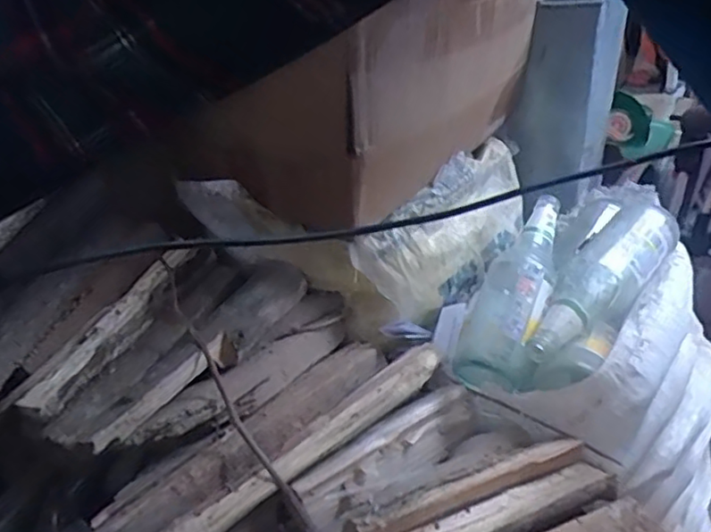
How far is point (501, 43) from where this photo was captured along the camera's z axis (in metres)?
0.680

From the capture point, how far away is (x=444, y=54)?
0.591m

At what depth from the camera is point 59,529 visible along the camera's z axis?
0.511 meters

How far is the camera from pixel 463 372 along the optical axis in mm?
621

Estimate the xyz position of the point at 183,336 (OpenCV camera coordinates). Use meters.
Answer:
(-0.158, 0.064, 0.573)

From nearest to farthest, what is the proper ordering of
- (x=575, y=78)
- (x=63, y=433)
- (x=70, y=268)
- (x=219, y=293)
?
1. (x=63, y=433)
2. (x=70, y=268)
3. (x=219, y=293)
4. (x=575, y=78)

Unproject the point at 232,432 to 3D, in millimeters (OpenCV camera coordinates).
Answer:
(-108, 146, 548)

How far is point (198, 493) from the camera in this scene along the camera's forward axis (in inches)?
19.83

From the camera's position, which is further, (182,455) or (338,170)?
(338,170)

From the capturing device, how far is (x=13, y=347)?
51.1 centimetres

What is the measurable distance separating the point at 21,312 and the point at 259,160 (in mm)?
240

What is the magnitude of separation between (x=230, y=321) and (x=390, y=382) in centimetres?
16.2

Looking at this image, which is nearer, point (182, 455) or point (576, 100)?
point (182, 455)

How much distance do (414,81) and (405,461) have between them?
1.142 ft

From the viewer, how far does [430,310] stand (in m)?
0.693

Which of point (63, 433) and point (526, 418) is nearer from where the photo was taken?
point (63, 433)

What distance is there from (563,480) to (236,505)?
0.899ft

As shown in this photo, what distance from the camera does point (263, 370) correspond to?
0.592m

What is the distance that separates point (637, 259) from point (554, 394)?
174mm

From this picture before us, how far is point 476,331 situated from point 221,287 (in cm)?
27.1

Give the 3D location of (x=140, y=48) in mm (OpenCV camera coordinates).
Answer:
(-82, -83, 240)

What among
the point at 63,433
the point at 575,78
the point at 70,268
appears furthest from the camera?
the point at 575,78

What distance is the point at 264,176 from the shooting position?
60.0cm
